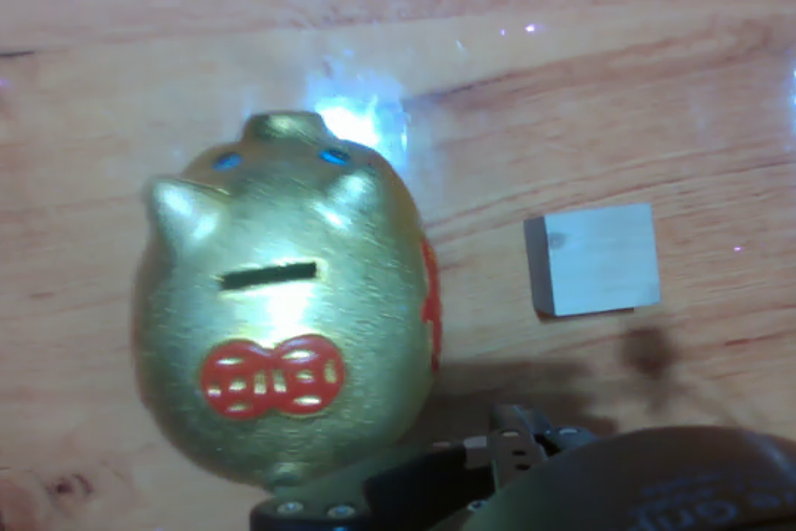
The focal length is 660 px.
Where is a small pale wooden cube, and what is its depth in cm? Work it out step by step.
Location: (594, 258)
Edge pixels: (529, 268), (655, 254)
Size in the image = sqrt((655 - 529)^2 + (268 - 254)^2) = 127 px
True size: about 6.2 cm
Depth = focal length * true size / size in the image = 660 * 6.2 / 127 = 32.2 cm
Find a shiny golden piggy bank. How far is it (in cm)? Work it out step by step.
Location: (282, 295)
Edge pixels: (133, 302), (440, 302)
Size in the image = 440 - 133 = 307 px
True size: about 12.0 cm
Depth = focal length * true size / size in the image = 660 * 12.0 / 307 = 25.8 cm
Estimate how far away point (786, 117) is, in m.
0.367
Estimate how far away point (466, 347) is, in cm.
36.2
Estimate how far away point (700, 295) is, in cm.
36.7
